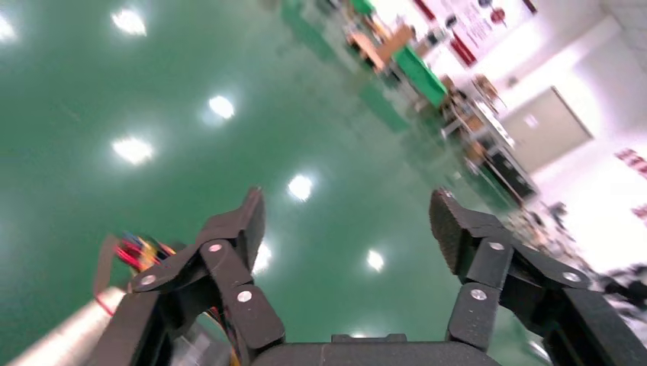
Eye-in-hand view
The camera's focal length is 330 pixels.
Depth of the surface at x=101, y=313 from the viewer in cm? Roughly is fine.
28

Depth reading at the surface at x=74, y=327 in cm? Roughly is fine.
27

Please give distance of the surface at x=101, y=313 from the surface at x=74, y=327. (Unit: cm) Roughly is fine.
2

